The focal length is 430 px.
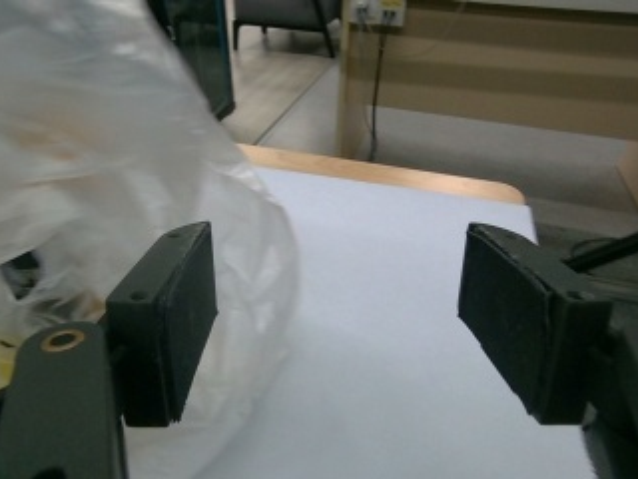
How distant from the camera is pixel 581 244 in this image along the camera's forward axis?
1.483 m

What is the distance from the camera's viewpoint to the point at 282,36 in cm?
352.3

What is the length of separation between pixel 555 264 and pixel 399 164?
185.6 centimetres

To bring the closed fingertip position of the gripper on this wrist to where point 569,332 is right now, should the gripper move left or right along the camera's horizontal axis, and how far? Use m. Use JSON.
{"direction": "right", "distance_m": 0.033}

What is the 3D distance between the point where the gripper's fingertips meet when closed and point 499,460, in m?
0.164

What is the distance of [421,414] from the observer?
23.1 centimetres

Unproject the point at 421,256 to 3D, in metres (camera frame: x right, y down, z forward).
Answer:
(0.079, 0.013, 0.336)

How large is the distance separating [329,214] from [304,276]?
8.1 centimetres

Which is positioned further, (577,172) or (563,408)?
(577,172)

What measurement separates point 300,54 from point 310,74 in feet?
1.525

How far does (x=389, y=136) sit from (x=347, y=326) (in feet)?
6.411

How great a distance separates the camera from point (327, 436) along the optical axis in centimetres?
22.0

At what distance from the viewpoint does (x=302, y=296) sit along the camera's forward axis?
300 mm

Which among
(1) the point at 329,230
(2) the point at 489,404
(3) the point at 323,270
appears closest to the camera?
(2) the point at 489,404

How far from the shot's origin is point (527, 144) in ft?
6.795

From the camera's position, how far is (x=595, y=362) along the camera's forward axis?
2.75 inches

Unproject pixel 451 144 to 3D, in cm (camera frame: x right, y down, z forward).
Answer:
(62.9, -45.0, 206.4)

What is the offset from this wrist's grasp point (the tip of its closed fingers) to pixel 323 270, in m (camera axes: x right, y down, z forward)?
(-0.004, 0.016, 0.209)

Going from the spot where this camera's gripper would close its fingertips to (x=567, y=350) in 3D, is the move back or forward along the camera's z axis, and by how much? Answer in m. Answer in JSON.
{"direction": "back", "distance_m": 0.041}

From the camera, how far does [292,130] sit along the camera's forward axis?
6.866 feet

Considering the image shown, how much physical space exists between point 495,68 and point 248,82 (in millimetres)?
1664

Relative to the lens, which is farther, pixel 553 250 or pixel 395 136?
pixel 395 136

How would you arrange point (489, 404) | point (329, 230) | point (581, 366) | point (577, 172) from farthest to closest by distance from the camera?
point (577, 172) > point (329, 230) > point (489, 404) > point (581, 366)

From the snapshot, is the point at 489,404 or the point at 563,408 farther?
the point at 489,404

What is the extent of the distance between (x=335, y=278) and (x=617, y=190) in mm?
1888

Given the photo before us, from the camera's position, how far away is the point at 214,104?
2118mm

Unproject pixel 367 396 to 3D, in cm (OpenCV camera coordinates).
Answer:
(2.7, 8.6, 23.9)
